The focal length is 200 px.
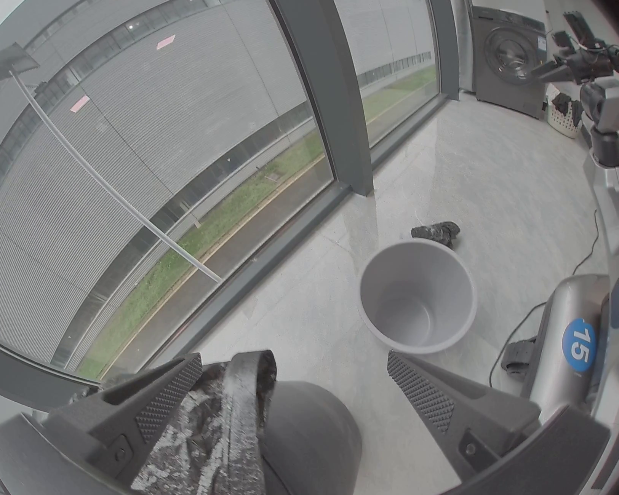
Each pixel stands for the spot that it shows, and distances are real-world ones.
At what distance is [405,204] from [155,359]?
4.003ft

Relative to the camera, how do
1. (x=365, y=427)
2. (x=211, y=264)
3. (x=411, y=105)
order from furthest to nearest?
(x=411, y=105) > (x=211, y=264) > (x=365, y=427)

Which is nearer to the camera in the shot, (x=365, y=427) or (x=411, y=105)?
(x=365, y=427)

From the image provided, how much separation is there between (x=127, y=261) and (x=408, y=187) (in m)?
1.082

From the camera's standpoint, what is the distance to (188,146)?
0.455 metres

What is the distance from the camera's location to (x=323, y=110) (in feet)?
2.060

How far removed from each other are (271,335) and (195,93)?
0.759 metres

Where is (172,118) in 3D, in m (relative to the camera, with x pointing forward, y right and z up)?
(0.391, -0.347, 0.343)

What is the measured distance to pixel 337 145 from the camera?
0.724m

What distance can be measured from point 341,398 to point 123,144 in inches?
33.99

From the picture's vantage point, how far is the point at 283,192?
0.756m

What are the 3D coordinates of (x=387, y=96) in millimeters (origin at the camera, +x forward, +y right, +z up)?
(880, 428, 809)

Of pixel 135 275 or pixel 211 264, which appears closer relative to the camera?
pixel 135 275

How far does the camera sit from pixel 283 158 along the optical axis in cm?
68.4

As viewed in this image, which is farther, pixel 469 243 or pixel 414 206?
pixel 414 206

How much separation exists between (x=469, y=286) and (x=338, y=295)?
0.387 meters

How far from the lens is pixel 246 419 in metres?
0.098

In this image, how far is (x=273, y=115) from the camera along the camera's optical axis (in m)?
0.578

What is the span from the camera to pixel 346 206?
849 mm

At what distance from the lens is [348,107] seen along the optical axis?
558 millimetres

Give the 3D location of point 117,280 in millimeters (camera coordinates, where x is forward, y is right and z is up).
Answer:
(440, -588, -94)

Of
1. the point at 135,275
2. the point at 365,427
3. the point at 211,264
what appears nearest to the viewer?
the point at 365,427

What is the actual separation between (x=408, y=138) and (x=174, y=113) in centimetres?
116.1
